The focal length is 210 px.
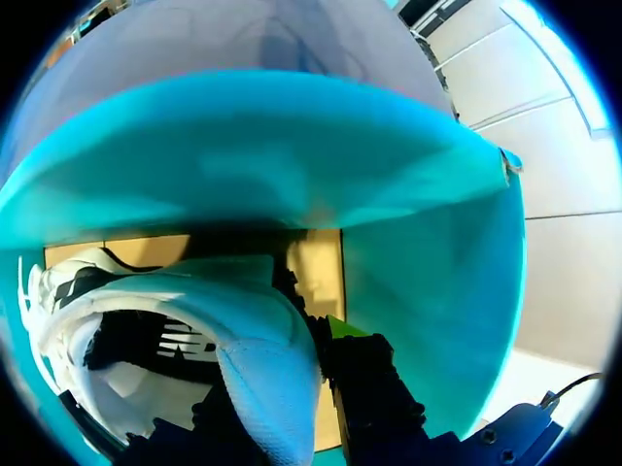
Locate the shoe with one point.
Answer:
[194,291]

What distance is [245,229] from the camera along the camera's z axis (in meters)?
0.14

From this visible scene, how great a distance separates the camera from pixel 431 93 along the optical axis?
0.22 m

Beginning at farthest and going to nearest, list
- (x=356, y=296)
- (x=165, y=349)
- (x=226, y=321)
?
1. (x=356, y=296)
2. (x=165, y=349)
3. (x=226, y=321)

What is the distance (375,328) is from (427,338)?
48mm

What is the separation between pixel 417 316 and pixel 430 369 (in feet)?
0.10

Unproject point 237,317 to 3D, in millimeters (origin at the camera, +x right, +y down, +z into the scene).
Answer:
(-24, 27, 64)

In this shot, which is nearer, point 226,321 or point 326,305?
point 226,321

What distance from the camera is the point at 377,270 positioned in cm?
12.2

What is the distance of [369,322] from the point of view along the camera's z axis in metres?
0.13

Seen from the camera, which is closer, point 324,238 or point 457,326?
point 457,326

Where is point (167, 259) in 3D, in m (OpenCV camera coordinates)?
(-0.110, 0.017, 0.132)

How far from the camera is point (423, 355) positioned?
0.08m

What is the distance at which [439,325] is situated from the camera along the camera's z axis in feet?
0.23

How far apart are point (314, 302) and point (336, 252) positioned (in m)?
0.04

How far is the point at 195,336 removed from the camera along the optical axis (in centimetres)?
9.4

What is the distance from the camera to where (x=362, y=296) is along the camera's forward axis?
140 millimetres
